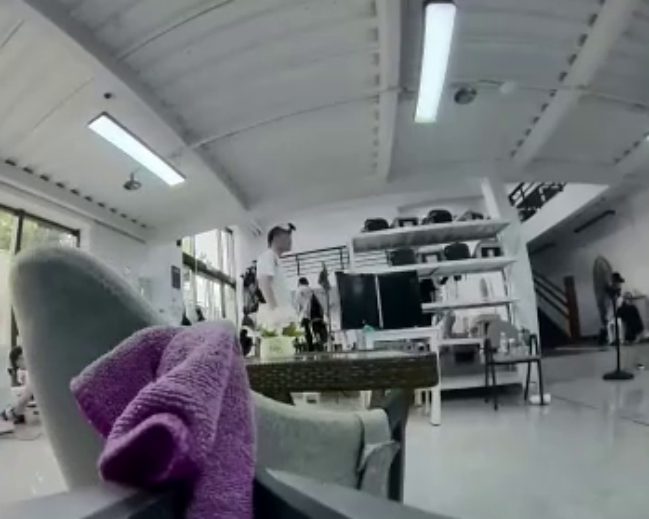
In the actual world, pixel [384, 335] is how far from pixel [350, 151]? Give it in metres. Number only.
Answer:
2.35
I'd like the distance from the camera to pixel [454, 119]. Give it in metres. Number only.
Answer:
3.27
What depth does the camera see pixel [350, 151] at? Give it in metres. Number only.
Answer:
3.67
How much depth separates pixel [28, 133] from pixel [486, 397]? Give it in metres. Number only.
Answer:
1.12
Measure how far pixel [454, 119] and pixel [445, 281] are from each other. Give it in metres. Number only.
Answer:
1.95
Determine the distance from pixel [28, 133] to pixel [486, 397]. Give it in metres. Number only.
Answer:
5.54
